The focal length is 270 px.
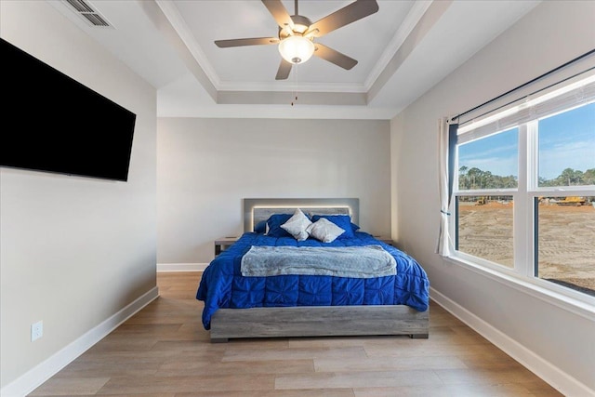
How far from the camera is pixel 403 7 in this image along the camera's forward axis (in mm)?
2396

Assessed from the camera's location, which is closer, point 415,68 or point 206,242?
point 415,68

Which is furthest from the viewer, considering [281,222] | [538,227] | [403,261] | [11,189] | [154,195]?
[281,222]

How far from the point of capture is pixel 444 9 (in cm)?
204

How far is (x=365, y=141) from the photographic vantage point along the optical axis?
4.84 metres

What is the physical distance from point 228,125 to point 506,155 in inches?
155

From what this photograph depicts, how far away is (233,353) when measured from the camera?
2.28m

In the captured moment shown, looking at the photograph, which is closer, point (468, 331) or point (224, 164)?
point (468, 331)

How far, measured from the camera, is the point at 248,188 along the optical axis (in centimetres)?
478

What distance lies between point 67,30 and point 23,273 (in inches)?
72.7

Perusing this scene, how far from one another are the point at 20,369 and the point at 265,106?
3.71 meters

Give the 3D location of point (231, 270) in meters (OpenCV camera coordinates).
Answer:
(-0.59, 0.65, 2.46)

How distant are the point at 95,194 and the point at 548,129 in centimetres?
376

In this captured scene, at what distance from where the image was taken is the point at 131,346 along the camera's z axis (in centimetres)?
240

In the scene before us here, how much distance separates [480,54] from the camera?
254 centimetres

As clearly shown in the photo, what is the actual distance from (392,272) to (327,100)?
8.76 feet

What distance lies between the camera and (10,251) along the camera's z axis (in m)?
1.74

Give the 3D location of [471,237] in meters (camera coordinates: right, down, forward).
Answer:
(1.84, 0.41, 2.89)

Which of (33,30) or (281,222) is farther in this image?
(281,222)

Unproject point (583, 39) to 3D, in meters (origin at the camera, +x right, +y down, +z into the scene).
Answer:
(1.76, -0.98, 1.68)

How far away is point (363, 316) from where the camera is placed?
2.47 m

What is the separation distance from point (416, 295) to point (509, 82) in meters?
1.95

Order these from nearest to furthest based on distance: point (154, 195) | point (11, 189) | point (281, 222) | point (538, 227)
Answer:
1. point (11, 189)
2. point (538, 227)
3. point (154, 195)
4. point (281, 222)
